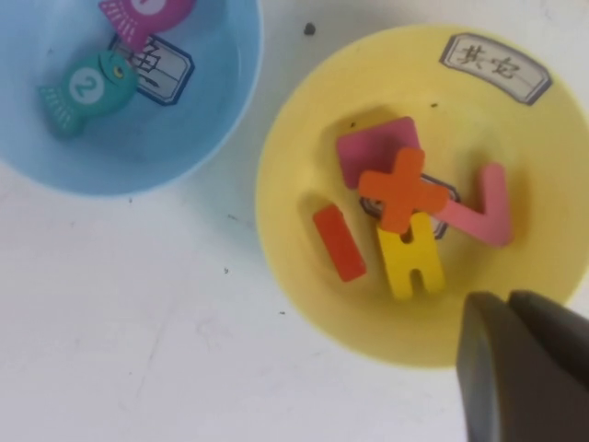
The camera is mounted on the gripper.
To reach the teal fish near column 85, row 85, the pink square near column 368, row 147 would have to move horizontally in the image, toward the left.
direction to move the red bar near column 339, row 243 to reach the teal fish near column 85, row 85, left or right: left
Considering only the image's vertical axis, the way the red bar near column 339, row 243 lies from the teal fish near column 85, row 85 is down.
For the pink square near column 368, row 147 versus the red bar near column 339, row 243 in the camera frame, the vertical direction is up.
